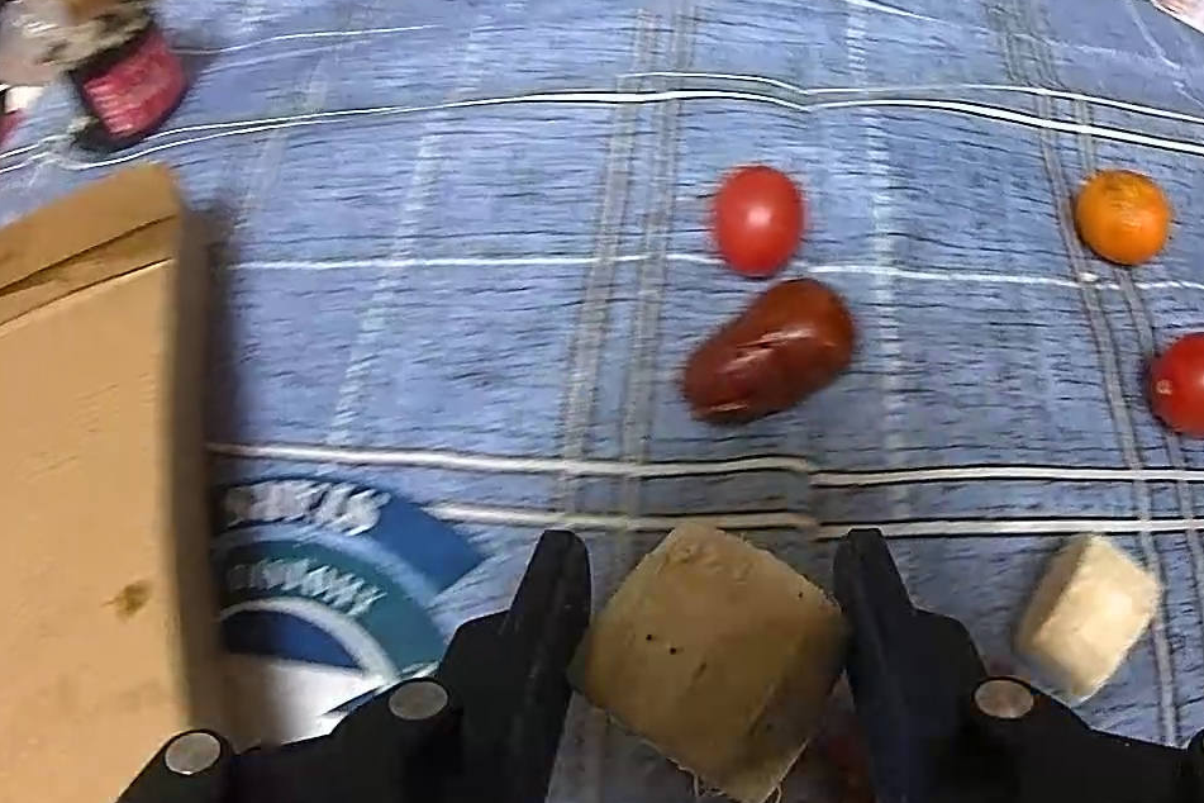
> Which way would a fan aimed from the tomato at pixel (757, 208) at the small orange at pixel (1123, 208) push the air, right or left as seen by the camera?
right
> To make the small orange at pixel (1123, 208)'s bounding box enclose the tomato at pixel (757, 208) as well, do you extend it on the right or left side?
left
